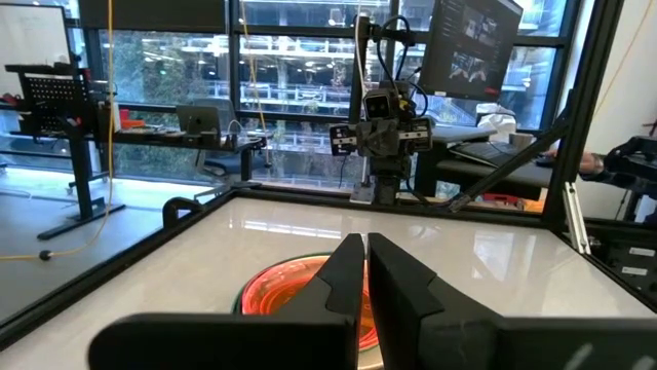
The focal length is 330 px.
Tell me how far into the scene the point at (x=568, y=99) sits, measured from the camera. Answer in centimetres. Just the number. 64.8
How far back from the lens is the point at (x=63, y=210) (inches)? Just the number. 114.3
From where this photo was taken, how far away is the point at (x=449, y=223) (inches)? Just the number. 27.9
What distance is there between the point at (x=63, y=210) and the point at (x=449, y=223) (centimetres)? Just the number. 342.1
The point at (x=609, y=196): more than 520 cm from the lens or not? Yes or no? No
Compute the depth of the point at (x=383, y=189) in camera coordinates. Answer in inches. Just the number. 29.8
